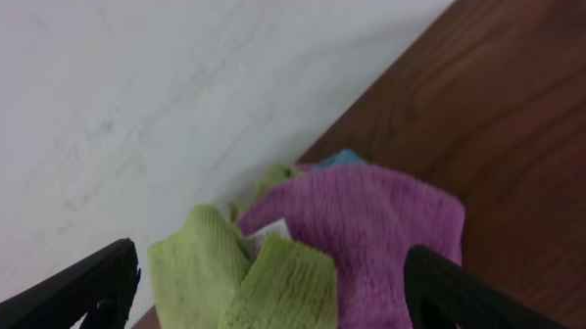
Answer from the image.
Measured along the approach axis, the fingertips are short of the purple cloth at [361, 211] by 0.087m.
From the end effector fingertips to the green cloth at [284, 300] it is 0.056m.
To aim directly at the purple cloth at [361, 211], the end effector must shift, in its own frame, down.
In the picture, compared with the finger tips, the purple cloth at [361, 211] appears higher.
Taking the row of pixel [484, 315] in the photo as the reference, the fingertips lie above it.
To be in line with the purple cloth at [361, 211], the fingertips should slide 0.054m right.
